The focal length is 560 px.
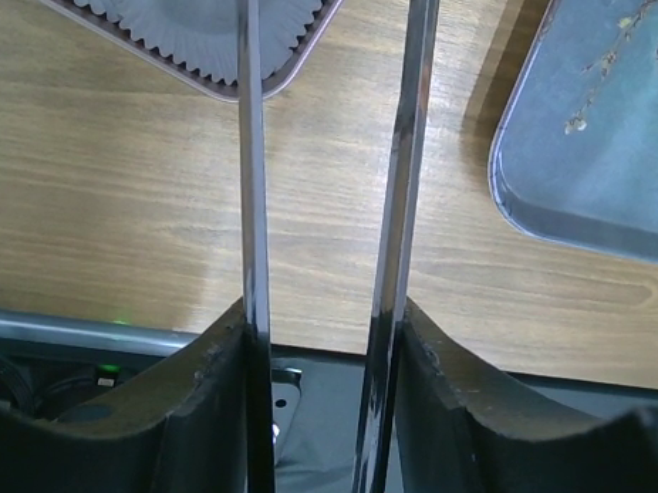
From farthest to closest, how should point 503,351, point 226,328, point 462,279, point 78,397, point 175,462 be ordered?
point 503,351
point 462,279
point 78,397
point 226,328
point 175,462

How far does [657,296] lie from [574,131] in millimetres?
134

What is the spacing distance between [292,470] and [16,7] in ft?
0.91

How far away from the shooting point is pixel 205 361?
0.10 meters

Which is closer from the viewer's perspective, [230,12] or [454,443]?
[454,443]

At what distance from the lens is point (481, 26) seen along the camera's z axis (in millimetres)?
230

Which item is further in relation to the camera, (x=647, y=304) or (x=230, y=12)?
(x=647, y=304)

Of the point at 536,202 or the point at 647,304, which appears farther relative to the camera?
the point at 647,304

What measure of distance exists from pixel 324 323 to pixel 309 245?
0.160ft

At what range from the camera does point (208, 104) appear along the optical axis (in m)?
0.23

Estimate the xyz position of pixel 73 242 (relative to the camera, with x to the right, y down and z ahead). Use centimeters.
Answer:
(-11.5, -0.2, 24.8)

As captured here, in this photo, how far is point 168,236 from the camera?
10.01 inches

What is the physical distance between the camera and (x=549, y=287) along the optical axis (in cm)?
30.8

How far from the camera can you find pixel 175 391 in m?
0.08

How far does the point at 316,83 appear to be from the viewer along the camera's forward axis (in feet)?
0.76

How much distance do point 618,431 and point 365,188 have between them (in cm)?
22.5

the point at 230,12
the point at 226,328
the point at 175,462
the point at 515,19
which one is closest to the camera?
the point at 175,462

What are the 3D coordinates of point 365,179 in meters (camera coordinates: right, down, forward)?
(0.017, -0.031, 0.257)

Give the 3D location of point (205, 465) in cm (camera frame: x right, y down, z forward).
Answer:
(-2.0, 3.5, 8.8)

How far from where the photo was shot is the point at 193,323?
11.05 inches

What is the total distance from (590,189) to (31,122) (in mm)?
255

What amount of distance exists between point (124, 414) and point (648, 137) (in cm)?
27.3

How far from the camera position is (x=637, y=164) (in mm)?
271
